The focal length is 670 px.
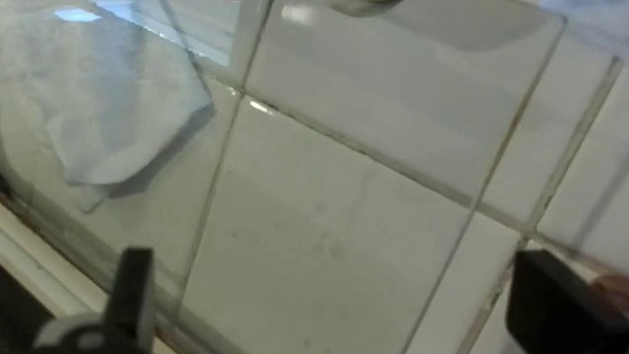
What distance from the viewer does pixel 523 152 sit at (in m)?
0.212

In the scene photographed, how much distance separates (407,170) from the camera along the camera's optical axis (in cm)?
23.1

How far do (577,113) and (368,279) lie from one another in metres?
0.088

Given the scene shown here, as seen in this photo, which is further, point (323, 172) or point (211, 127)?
point (211, 127)

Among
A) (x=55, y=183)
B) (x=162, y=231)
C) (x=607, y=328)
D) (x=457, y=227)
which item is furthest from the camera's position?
(x=55, y=183)

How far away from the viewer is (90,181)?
0.290 meters

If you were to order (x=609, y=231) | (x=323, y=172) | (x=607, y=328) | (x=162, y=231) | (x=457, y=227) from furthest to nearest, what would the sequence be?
1. (x=162, y=231)
2. (x=323, y=172)
3. (x=457, y=227)
4. (x=609, y=231)
5. (x=607, y=328)

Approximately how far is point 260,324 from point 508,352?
0.098 m

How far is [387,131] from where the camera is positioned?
233mm

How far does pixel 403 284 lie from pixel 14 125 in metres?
0.226

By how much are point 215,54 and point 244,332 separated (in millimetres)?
116

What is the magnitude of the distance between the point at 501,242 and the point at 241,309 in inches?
4.38

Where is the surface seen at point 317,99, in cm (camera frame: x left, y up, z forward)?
(0.0, 2.8, 24.4)

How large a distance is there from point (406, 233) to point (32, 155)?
209 millimetres

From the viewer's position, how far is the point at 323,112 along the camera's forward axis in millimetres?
244

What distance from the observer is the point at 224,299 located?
0.282m

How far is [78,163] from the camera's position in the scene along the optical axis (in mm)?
289

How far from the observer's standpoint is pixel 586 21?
0.198m

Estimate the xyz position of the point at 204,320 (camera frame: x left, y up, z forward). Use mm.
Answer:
(48, -64, 289)

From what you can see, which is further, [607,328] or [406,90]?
[406,90]

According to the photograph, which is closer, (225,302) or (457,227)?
(457,227)

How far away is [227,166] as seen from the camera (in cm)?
27.1

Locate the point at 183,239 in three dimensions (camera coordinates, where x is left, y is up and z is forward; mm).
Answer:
(58, -27, 288)
